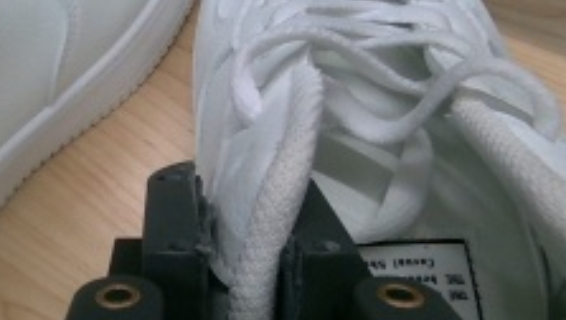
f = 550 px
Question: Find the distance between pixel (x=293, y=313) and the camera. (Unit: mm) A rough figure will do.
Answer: 81 mm

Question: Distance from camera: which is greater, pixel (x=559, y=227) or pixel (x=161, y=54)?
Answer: pixel (x=161, y=54)

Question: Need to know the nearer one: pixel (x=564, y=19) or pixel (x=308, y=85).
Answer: pixel (x=308, y=85)

